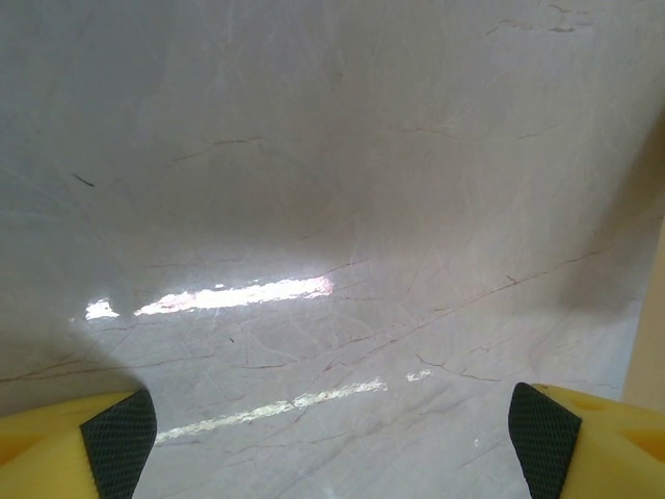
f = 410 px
i need the depth for the surface at column 267, row 476
Reply in plain English. Relative to the camera, the surface at column 267, row 476 sits at a depth of 12.3 cm.
Depth to the surface at column 287, row 323, please. Reply in plain English. From the viewpoint of this photo, the surface at column 287, row 323 is 10.2 cm away.
Please report the distance between the lens and the surface at column 497, row 322. Reply in plain English. The depth at the surface at column 497, row 322 is 15.1 cm.
If you measured from the camera, how much farther would the surface at column 369, row 341 be than the surface at column 45, row 90? Reply in plain English. From the camera, the surface at column 369, row 341 is more distant than the surface at column 45, row 90 by 6.0 cm.
From where this photo was taken, how far away is the surface at column 313, row 379? Reply in plain English. Seen from the camera, the surface at column 313, row 379 lies at a depth of 11.5 cm.
distance camera the surface at column 60, row 218
Reply in plain English. Judging by eye, the surface at column 60, row 218 is 6.8 cm from the camera.
